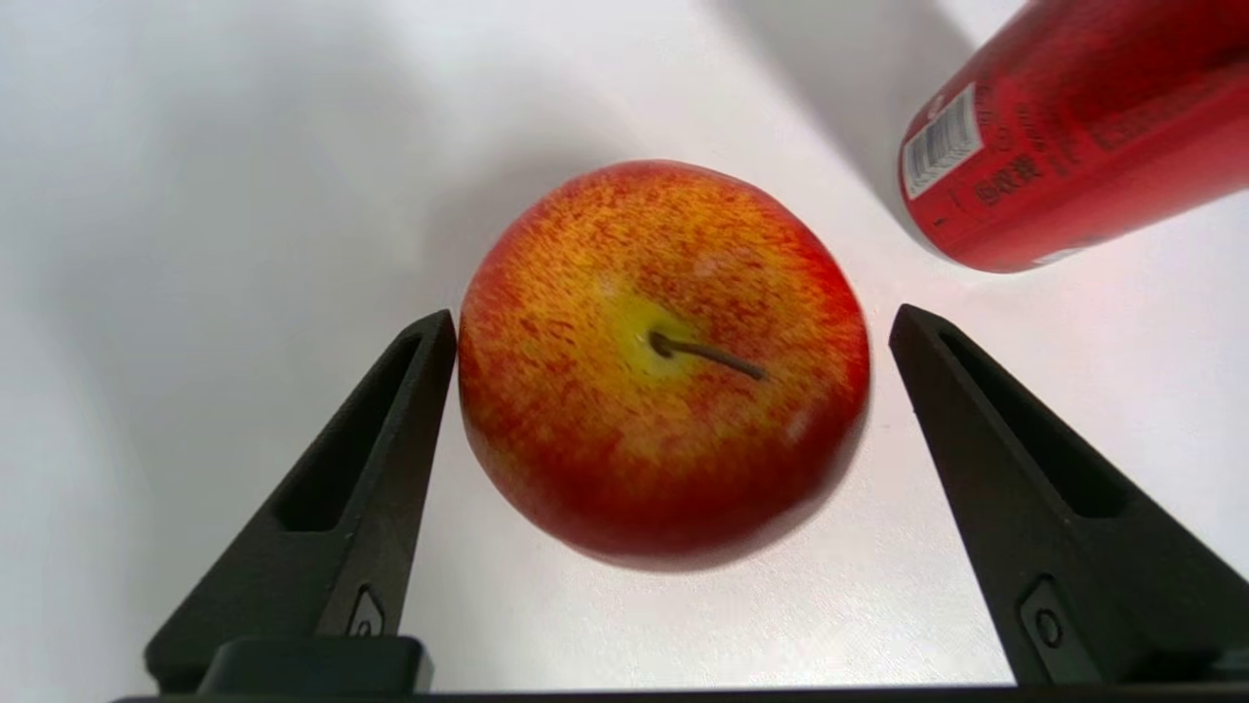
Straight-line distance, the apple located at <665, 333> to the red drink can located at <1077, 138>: 9 centimetres.
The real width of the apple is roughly 7 centimetres.
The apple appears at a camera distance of 11 centimetres.
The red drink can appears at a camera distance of 12 centimetres.
